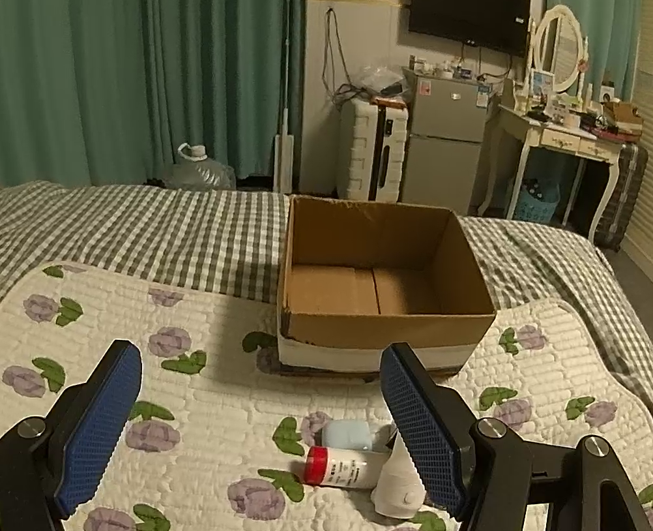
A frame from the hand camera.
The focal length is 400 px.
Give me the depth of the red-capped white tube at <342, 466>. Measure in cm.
approximately 31.4 cm
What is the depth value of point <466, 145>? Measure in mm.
approximately 1881 mm
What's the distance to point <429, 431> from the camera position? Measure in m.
approximately 0.087 m
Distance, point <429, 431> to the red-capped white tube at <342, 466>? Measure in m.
approximately 0.262 m
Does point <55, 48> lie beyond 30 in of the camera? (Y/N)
Y
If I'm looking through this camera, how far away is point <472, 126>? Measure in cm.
approximately 182.8 cm
